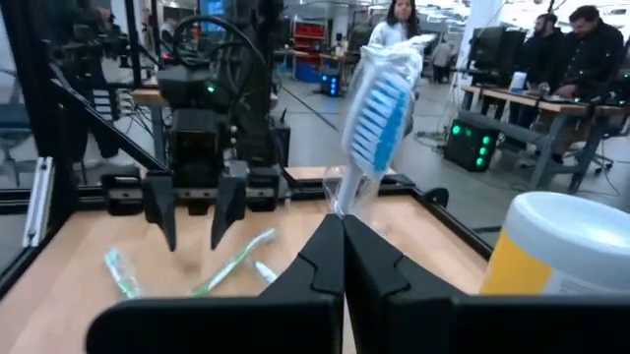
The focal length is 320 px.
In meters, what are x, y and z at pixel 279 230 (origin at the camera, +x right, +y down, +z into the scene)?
(-0.064, 0.104, 0.595)

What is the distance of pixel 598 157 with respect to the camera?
143.71 inches

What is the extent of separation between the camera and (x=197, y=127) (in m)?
0.324

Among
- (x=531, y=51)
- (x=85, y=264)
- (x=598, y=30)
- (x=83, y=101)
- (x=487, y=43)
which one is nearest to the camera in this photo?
(x=85, y=264)

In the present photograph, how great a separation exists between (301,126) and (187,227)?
392.2 centimetres

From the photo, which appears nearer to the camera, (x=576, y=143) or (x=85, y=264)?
(x=85, y=264)

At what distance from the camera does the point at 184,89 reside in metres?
0.357

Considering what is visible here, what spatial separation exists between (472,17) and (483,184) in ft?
9.421

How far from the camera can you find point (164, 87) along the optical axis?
0.358 m

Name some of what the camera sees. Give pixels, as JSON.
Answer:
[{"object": "handle", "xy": [345, 201]}, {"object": "wrapped blue toothbrush", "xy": [379, 113]}]

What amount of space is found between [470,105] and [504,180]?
1.086 meters

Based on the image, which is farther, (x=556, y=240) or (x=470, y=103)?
(x=470, y=103)

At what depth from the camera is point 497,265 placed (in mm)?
300

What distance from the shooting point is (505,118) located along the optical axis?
3655 mm

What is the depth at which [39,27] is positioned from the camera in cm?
48.2

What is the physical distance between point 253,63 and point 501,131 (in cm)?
349.2

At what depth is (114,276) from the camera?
44.3 cm

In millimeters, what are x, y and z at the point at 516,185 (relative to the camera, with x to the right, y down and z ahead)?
(2093, 109, 3279)
